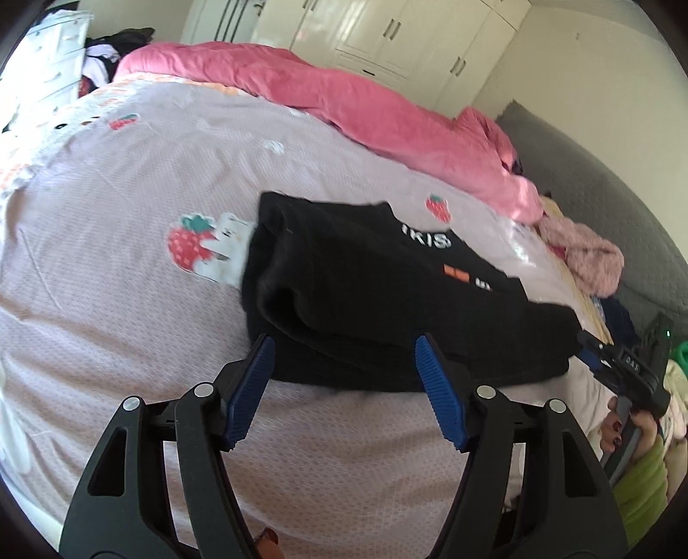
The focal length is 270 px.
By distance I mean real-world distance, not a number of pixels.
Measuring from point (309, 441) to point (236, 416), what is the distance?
0.330 feet

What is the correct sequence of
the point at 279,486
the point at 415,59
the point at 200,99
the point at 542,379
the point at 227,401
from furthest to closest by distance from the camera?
the point at 415,59
the point at 200,99
the point at 542,379
the point at 279,486
the point at 227,401

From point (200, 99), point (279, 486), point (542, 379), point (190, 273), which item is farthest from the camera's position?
point (200, 99)

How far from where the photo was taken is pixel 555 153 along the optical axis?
3.990ft

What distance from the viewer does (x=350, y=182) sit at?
390mm

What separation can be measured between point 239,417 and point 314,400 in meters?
0.106

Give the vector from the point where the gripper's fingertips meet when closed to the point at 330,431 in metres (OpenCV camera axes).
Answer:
(-0.009, 0.069, 0.023)

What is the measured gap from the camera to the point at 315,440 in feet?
0.477

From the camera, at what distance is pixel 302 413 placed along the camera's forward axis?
15.5 cm

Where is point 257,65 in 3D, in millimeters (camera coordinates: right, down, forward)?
(-234, -568, 523)

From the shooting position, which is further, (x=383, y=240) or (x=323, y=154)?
(x=323, y=154)

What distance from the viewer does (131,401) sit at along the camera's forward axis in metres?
0.058

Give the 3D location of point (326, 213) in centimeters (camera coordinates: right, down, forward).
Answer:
(-1.8, -6.3, 26.9)

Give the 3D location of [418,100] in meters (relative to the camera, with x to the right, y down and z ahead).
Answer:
(0.780, -1.823, 2.268)

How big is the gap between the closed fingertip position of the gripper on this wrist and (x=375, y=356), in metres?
0.066

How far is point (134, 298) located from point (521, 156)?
211.8 cm

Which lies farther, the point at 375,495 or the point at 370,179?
the point at 370,179

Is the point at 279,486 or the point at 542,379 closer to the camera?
the point at 279,486

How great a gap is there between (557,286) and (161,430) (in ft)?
2.618

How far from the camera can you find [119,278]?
151 millimetres

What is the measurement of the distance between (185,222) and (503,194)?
2.397ft

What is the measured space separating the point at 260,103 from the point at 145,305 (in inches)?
19.15

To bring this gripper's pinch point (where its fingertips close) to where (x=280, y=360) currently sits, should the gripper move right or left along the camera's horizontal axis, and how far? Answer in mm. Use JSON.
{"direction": "left", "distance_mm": 40}

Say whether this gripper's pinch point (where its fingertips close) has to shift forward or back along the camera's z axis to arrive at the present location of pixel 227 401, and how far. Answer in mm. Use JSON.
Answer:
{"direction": "back", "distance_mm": 63}

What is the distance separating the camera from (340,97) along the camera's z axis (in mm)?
523

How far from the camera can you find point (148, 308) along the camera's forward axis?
0.150 m

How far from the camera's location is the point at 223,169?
0.936ft
